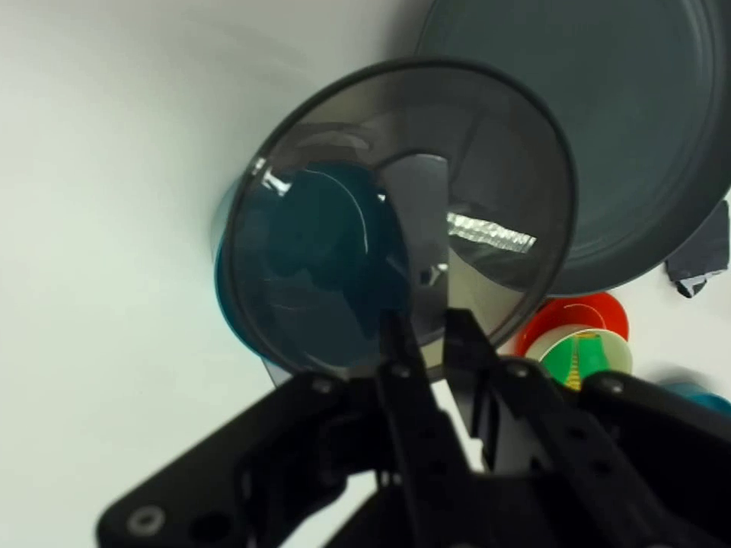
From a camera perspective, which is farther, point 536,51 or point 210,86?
point 536,51

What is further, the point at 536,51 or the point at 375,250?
the point at 536,51

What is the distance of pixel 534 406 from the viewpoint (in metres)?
0.111

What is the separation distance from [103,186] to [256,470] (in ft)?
0.899

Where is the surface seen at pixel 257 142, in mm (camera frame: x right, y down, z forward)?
(-66, -81, 339)

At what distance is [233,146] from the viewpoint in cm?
33.5

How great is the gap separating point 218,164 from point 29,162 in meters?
0.105

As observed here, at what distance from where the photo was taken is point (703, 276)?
45.9 cm

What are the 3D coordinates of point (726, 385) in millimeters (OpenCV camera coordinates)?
(317, 99, 521)

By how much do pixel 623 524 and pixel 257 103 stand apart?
0.306 m

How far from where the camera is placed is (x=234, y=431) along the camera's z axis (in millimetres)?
104

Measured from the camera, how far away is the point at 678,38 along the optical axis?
0.392 metres

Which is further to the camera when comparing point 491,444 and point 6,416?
point 6,416

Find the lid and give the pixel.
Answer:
[501, 145]

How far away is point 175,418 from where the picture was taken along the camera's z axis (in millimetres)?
377

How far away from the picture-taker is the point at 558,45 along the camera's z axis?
377mm

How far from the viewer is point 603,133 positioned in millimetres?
402

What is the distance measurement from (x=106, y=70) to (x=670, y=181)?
0.375 metres
